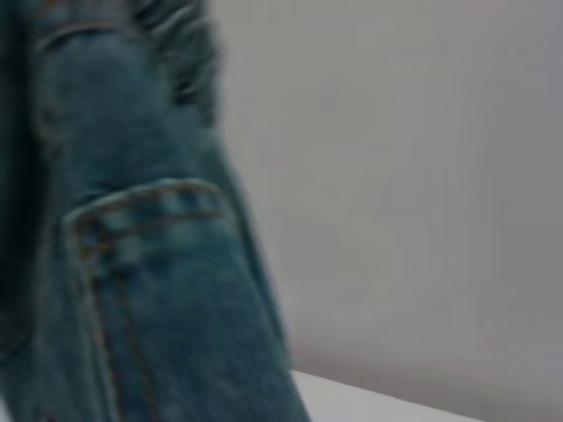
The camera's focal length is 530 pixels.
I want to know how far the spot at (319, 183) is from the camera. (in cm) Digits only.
42.3
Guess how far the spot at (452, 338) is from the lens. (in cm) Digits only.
38.9
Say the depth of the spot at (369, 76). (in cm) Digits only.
37.8
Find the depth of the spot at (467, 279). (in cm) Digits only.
37.4
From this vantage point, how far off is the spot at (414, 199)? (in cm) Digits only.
38.2
